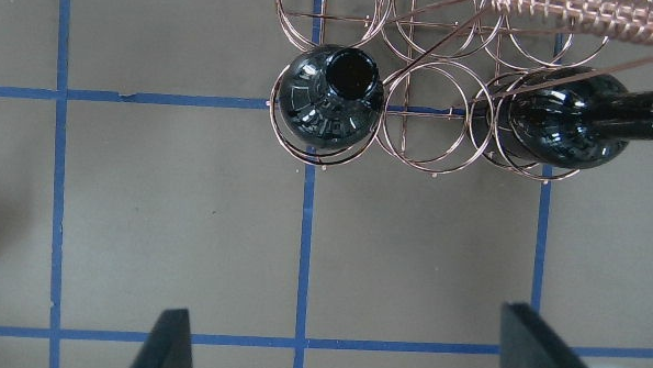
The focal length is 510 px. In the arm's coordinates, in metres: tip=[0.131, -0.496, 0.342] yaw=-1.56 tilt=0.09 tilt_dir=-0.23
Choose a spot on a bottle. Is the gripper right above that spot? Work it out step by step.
Bottle: pixel (331, 93)
Spot straight below the gripper: (311, 186)
Error right in the image ~ 0.005 m
Error up in the image ~ 0.076 m
Image right, in the arm's axes = (cos(yaw), sin(yaw)) = (cos(-1.56), sin(-1.56)) = (0.011, -1.000)
Image up, in the arm's axes = (-sin(yaw), cos(yaw)) = (1.000, 0.011)
Move = error right * image right + error up * image up = 0.005 * (0.011, -1.000) + 0.076 * (1.000, 0.011) = (0.076, -0.004) m
Target = tip + move = (0.131, -0.496) + (0.076, -0.004) = (0.207, -0.500) m
Length of the move = sqrt(0.076**2 + (-0.004)**2) = 0.076 m
Lined up (within 0.02 m)? 0.076 >= 0.02, so no
